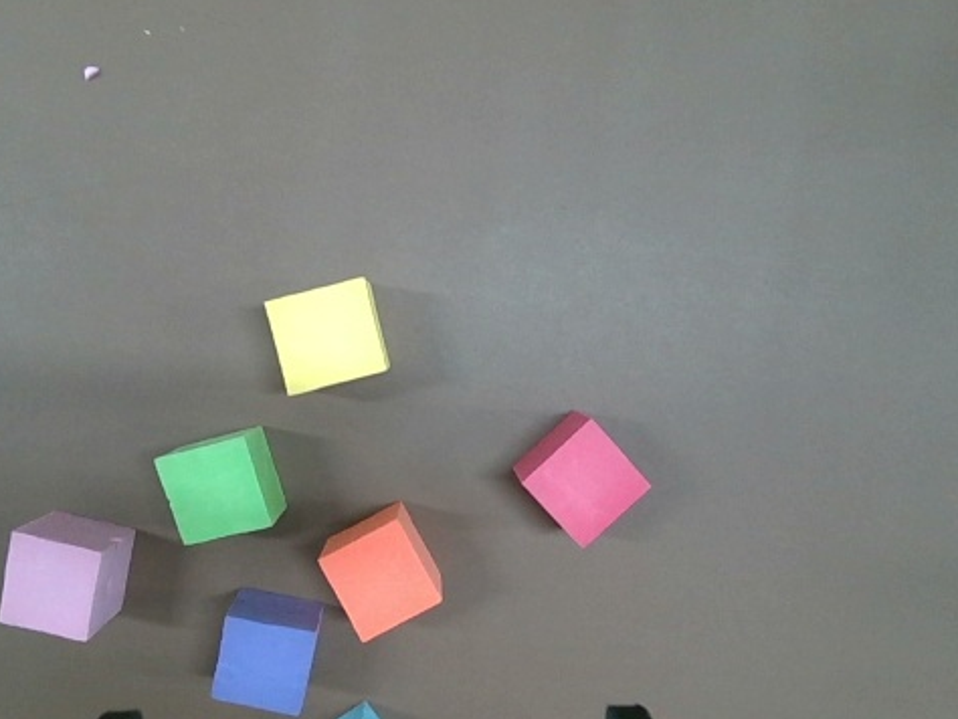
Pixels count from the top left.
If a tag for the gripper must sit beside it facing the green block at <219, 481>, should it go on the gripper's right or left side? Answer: Left.
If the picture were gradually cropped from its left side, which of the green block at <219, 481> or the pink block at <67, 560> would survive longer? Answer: The green block.
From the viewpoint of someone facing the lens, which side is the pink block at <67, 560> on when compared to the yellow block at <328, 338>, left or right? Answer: Right.
